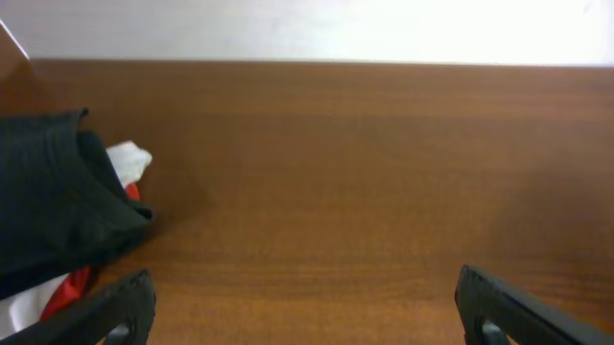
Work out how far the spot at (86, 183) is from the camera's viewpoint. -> 10.8 inches
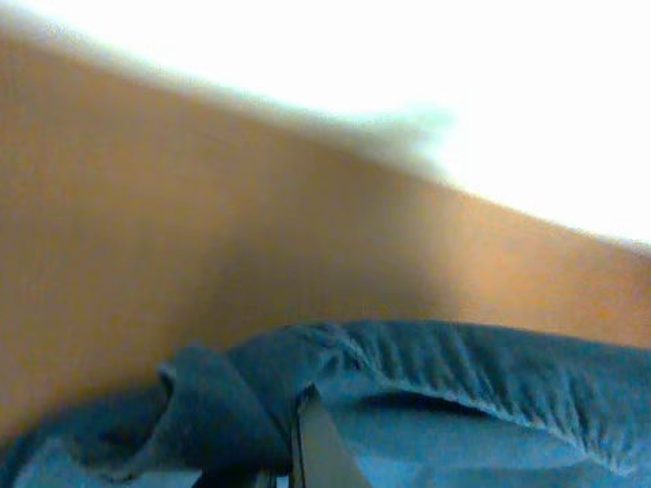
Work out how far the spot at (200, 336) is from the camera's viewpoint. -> 13.1 inches
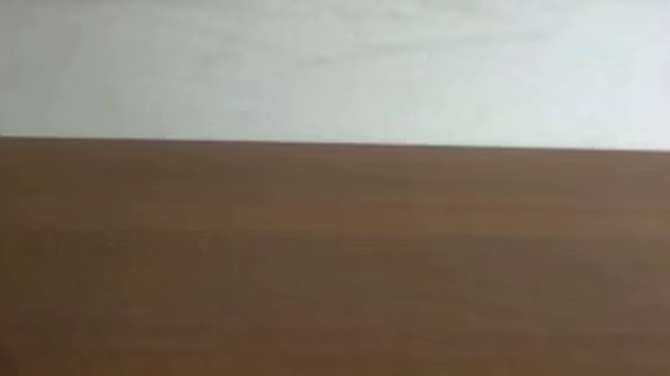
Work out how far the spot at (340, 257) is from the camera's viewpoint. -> 18.6 inches
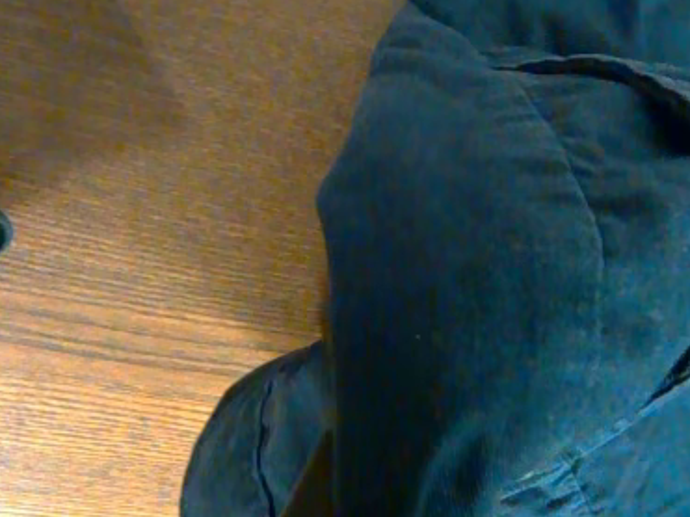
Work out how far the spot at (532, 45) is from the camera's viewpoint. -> 10.3 inches
